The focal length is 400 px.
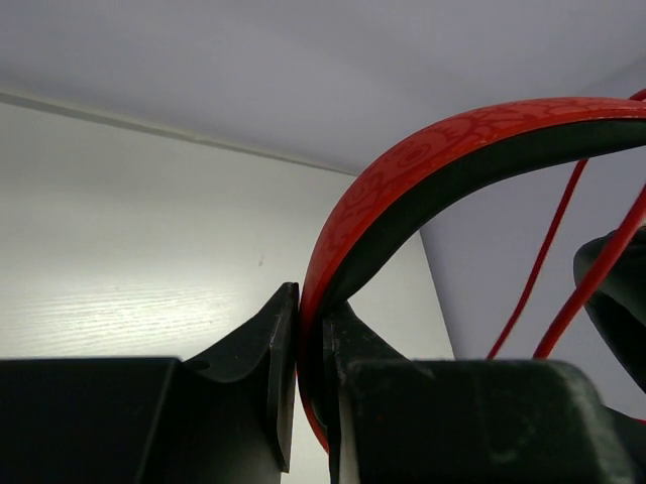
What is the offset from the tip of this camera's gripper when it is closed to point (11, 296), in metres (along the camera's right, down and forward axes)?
(-0.308, 0.033, 0.241)

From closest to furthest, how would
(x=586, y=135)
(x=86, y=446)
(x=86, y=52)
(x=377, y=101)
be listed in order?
1. (x=86, y=446)
2. (x=586, y=135)
3. (x=86, y=52)
4. (x=377, y=101)

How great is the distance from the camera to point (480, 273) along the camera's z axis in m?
0.832

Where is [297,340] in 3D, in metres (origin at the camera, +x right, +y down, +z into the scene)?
(-0.008, 0.025, 0.106)

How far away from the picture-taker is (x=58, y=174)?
0.455m

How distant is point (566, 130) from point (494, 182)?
2.0 cm

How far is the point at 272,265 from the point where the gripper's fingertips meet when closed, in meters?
0.473

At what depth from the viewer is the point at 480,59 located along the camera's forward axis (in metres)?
0.573

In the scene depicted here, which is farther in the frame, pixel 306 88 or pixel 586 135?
pixel 306 88

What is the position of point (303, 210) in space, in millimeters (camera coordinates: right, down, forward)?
(-40, -66, 700)

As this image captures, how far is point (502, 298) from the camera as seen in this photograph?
79.8cm

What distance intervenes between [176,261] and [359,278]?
1.497ft

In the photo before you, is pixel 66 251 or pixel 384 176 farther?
pixel 66 251

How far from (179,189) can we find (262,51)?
0.216 meters

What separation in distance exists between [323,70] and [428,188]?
489mm

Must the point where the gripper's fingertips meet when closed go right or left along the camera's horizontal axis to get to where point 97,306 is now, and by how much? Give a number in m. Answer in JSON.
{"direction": "left", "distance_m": 0.249}

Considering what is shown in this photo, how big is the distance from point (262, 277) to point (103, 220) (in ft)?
0.745

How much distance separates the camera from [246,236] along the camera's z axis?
23.69 inches

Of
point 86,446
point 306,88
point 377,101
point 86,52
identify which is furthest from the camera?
point 377,101

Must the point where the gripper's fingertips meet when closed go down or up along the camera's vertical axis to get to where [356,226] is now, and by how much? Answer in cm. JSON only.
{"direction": "up", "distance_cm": 2.2}

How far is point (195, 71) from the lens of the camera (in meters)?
0.487

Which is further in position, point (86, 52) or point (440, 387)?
point (86, 52)

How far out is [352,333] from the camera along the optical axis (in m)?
0.095

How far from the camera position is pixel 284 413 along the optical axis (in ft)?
0.254

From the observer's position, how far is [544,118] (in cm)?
9.3

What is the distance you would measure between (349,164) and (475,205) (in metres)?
0.288

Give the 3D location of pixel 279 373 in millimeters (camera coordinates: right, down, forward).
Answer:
(-8, 22, 69)
